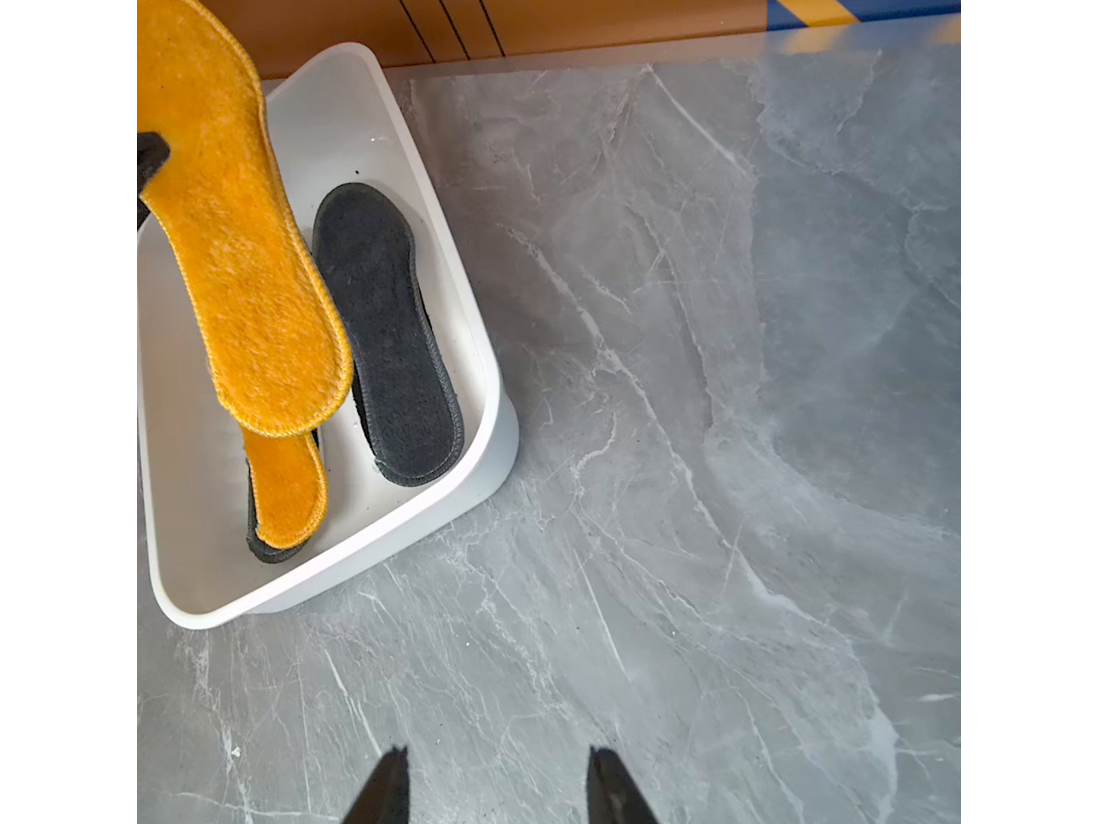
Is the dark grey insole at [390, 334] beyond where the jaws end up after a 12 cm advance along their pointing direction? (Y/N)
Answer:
Y
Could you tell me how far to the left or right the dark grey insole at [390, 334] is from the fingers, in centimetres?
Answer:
7.6 cm left to line up with the dark grey insole at [390, 334].
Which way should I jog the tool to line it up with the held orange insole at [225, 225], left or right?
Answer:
Left for the held orange insole at [225, 225].
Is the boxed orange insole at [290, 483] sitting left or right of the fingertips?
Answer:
Looks like left.
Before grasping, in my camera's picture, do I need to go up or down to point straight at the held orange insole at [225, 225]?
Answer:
Up from the camera's view.
